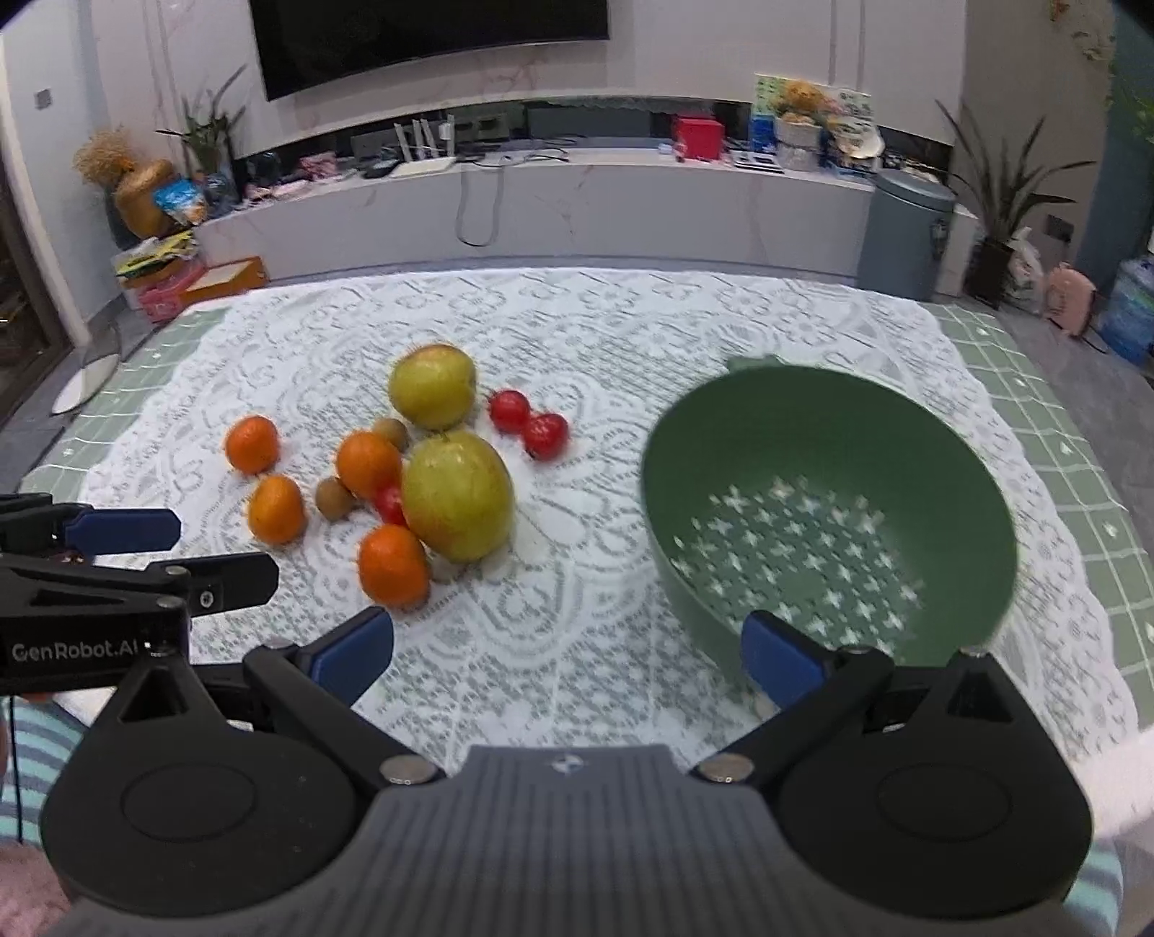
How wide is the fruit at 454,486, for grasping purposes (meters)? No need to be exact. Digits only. 0.06
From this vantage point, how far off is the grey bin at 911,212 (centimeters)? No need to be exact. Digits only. 107
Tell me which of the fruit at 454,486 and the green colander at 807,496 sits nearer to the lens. fruit
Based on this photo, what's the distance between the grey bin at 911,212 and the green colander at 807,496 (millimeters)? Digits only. 1273
